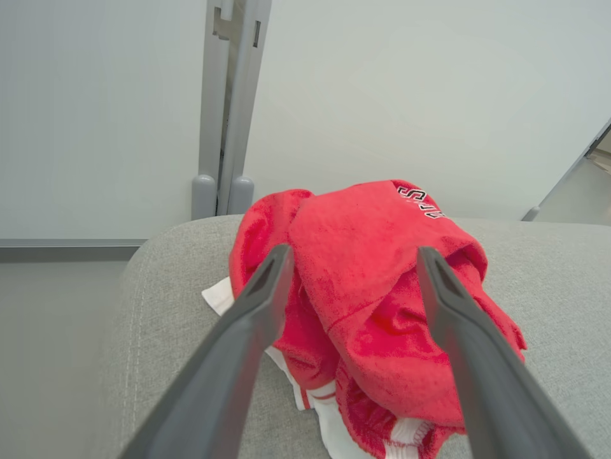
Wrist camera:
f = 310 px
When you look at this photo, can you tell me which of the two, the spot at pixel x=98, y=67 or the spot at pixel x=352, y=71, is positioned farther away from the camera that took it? the spot at pixel x=352, y=71
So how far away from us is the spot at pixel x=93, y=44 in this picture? 44.1 centimetres
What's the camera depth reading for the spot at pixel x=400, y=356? 15.0 centimetres
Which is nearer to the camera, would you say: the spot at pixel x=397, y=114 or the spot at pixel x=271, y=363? the spot at pixel x=271, y=363
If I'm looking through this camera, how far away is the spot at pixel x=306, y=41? 49.7 centimetres
